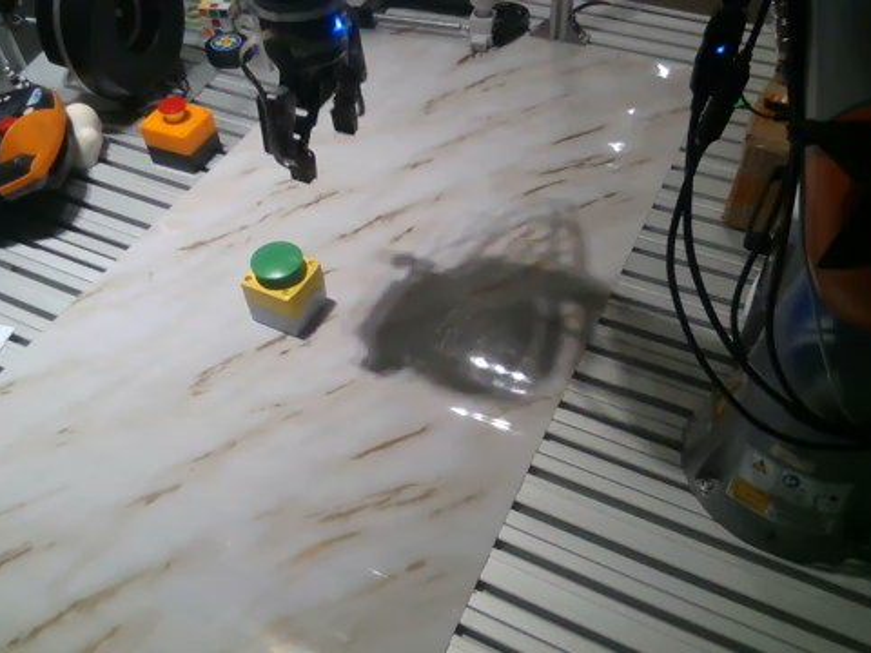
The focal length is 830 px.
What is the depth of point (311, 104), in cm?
76.7
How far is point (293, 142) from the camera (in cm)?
75.7
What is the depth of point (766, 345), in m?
0.704
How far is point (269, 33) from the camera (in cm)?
72.4
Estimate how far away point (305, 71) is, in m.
0.745
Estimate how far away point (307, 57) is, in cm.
72.6
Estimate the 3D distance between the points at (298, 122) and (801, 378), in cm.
49.2
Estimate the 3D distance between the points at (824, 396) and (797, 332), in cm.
5.6
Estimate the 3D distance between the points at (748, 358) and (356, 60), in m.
0.464
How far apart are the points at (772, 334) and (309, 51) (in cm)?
46.3
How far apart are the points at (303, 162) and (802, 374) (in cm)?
48.1
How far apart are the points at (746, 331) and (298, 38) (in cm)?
46.5
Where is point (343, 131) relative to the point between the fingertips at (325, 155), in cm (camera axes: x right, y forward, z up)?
1.6, 2.4, 3.0
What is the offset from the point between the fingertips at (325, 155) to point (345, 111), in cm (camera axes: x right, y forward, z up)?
2.0, 0.4, 4.5
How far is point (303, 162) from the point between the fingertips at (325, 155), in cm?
5.5
